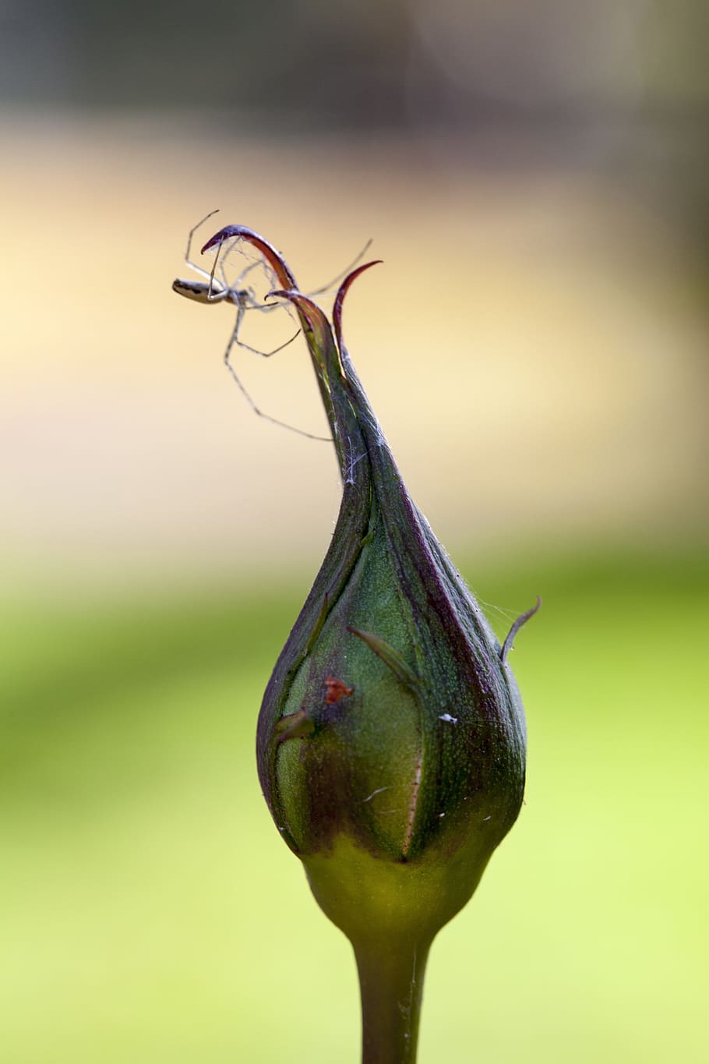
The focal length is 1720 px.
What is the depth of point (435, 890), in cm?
8.8
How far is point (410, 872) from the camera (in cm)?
8.7
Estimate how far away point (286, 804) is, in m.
0.088
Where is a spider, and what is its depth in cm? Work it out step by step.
Location: (242, 305)
Edge pixels: (192, 228), (327, 440)
Span in pixels = √((327 - 192)² + (440 - 228)²) = 251 px
True span ≈ 1.4 cm
Distance = focal length × true span / span in pixels = 1720 × 1.4 / 251 = 9.6 cm
